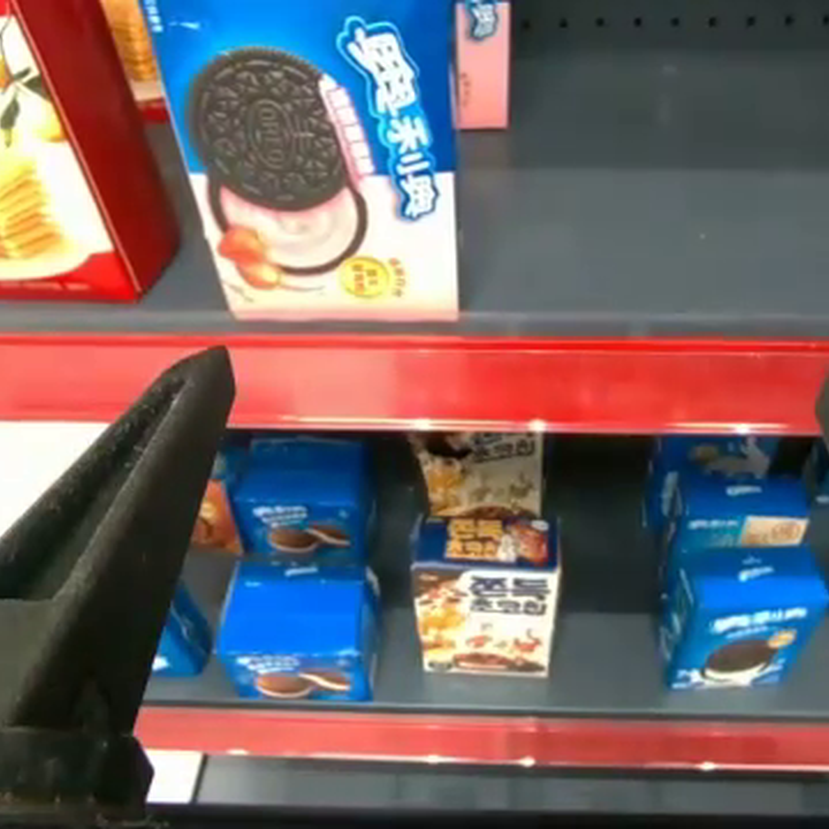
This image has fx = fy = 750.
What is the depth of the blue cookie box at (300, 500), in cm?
63.0
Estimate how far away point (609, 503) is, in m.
0.720
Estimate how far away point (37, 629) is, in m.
0.072
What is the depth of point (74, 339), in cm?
22.1
